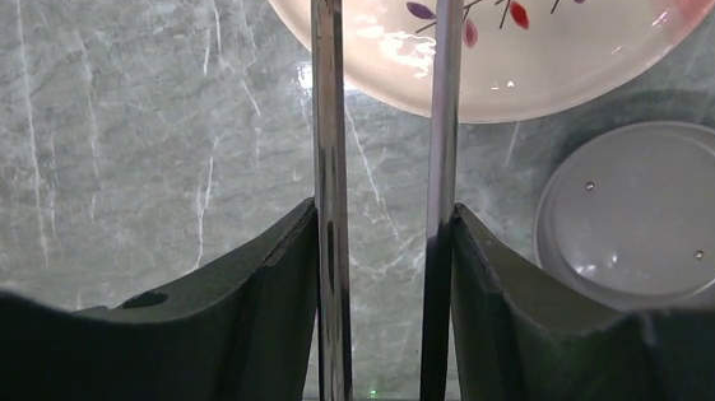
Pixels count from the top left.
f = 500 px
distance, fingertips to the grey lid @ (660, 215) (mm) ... 170
